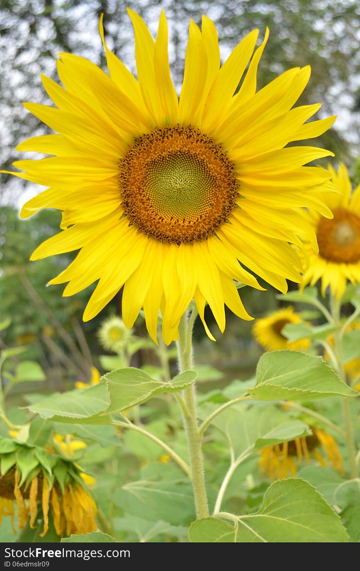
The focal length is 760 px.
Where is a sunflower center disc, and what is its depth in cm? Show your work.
Pixel: (177, 184)
Endpoints: (129, 149), (225, 219)
Apparent size = √((225 - 129)² + (219 - 149)²) = 119 px
Actual size ≈ 9.7 cm
Depth = focal length × actual size / apparent size = 760 × 9.7 / 119 = 61.9 cm
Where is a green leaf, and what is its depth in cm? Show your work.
Pixel: (278, 519)
Endpoints: (189, 531), (334, 512)
Apparent size = √((334 - 189)² + (531 - 512)²) = 146 px
Actual size ≈ 10.5 cm
Depth = focal length × actual size / apparent size = 760 × 10.5 / 146 = 54.7 cm
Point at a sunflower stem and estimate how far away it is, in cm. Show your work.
Pixel: (191, 415)
Endpoints: (184, 314), (201, 516)
Apparent size = √((201 - 184)² + (516 - 314)²) = 203 px
Actual size ≈ 16.1 cm
Depth = focal length × actual size / apparent size = 760 × 16.1 / 203 = 60.3 cm
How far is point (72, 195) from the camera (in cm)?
57.5
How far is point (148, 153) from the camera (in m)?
0.611
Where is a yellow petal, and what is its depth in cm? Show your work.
Pixel: (146, 68)
Endpoints: (135, 12), (158, 126)
Apparent size = √((158 - 135)² + (126 - 12)²) = 116 px
Actual size ≈ 8.4 cm
Depth = focal length × actual size / apparent size = 760 × 8.4 / 116 = 55.0 cm
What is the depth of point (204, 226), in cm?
61.7
